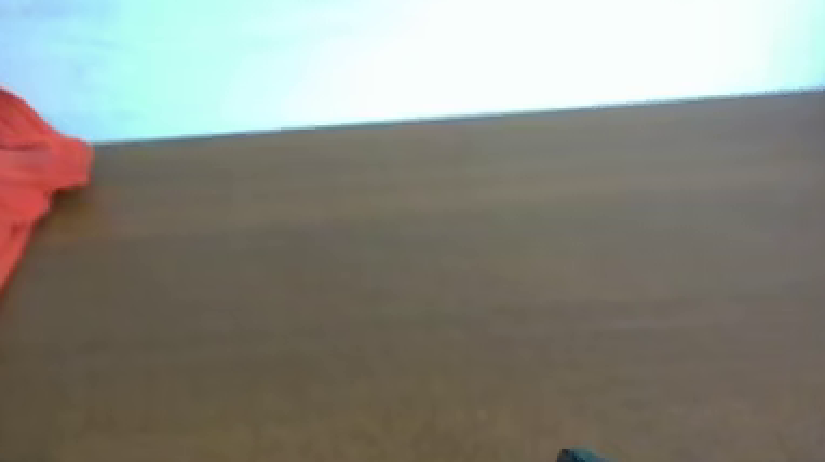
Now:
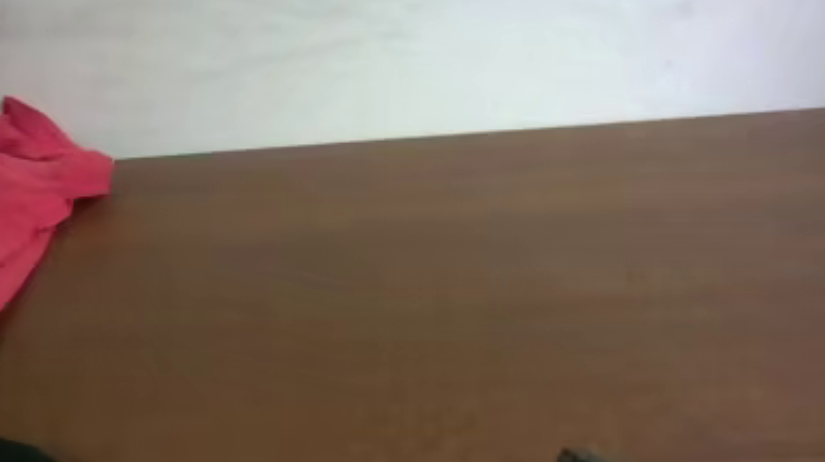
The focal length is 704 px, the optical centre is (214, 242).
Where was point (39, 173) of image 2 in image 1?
[16, 164]
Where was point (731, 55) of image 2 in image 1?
[724, 37]
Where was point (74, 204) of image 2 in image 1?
[53, 196]
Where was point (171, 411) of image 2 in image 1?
[155, 430]
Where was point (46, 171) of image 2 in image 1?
[23, 161]
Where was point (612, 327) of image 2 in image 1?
[597, 336]
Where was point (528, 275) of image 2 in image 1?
[514, 277]
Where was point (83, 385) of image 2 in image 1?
[65, 401]
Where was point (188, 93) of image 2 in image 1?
[171, 77]
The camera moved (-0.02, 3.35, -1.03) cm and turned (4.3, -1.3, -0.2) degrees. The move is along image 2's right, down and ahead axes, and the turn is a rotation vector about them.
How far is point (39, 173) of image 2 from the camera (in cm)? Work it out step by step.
Match in image 1: (16, 164)
Lens distortion: small
Corrected for the turn = (16, 164) rotated by (-4.3, 1.3, 0.2) degrees = (34, 217)
Parallax in y = 217 - 173 = 44 px
Pixels from centre = 217 - 242 = -25 px
Depth = (focal length * move down - pixels from centre * move ahead) / parallax = (704 * 3.35 - (-25) * (-1.03)) / 44 = (2358.4 - 25.75) / 44 = 2332.65 / 44 = 53.0 cm
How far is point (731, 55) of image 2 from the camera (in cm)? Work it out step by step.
Match in image 1: (724, 37)
Lens distortion: small
Corrected for the turn = (724, 37) rotated by (-4.3, 1.3, 0.2) degrees = (739, 92)
Parallax in y = 92 - 55 = 37 px
Pixels from centre = 92 - 242 = -150 px
Depth = (focal length * move down - pixels from centre * move ahead) / parallax = (704 * 3.35 - (-150) * (-1.03)) / 37 = (2358.4 - 154.5) / 37 = 2203.9 / 37 = 59.6 cm
